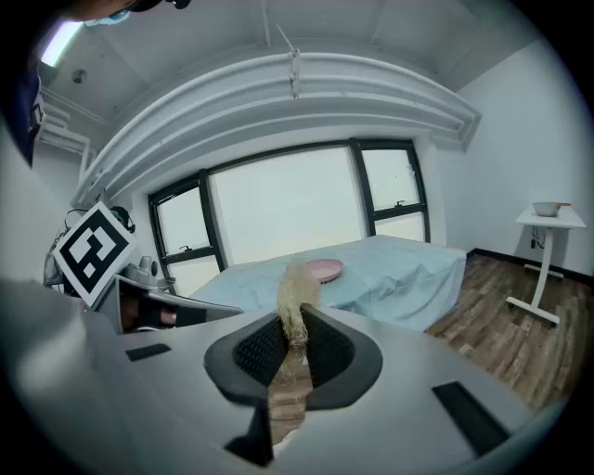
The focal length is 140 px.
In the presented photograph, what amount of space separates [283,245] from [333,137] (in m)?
1.27

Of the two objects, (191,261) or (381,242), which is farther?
(191,261)

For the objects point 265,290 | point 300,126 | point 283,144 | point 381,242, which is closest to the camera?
point 265,290

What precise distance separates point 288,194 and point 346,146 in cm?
86.7

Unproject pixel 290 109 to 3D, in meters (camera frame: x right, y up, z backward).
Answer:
(-0.058, 1.147, -1.018)

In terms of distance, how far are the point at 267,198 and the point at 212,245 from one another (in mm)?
789

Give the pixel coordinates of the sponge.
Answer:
(298, 295)

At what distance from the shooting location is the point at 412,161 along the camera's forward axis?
134.8cm

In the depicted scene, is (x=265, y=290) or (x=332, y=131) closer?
(x=265, y=290)

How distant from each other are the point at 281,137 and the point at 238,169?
59.9cm

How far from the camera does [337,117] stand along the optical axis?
3.401 feet

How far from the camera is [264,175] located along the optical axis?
56.03 inches

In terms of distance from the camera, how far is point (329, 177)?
4.673ft

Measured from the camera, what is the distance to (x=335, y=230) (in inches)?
58.48

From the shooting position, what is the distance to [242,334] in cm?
6.3

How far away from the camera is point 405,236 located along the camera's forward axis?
1.47 metres

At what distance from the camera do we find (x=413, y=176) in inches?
54.59

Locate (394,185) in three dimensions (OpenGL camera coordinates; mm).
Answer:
(1161, 602, -1402)
